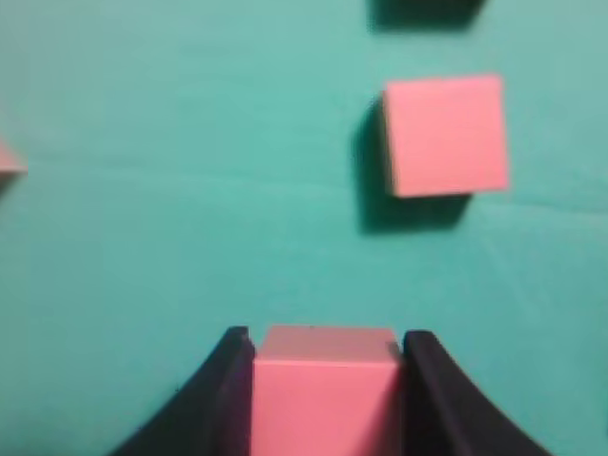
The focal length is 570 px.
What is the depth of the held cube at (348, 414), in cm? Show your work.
Real size ≈ 2.8 cm
Opposite edges: (251, 414), (402, 414)
Apparent size = 402 − 251 = 151 px
Distance from the camera = focal length × real size / apparent size = 570 × 2.8 / 151 = 10.6 cm
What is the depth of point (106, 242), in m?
0.179
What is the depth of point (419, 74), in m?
0.175
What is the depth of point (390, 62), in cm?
17.5
